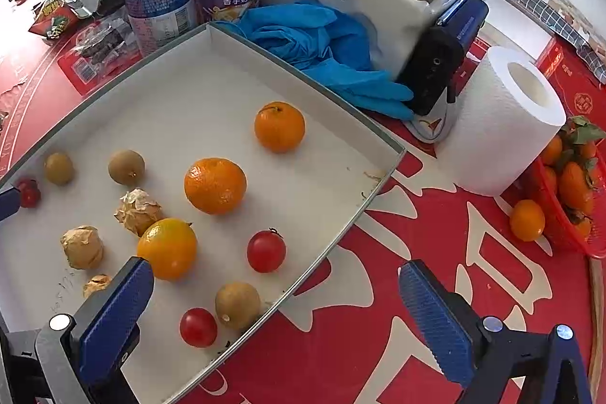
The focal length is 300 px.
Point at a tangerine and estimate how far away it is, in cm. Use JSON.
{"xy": [214, 183], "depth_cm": 17.0}
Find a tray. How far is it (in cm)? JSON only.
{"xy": [184, 105], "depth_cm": 23.7}
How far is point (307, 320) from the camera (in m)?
0.165
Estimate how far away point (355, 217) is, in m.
0.162
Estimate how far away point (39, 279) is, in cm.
16.0
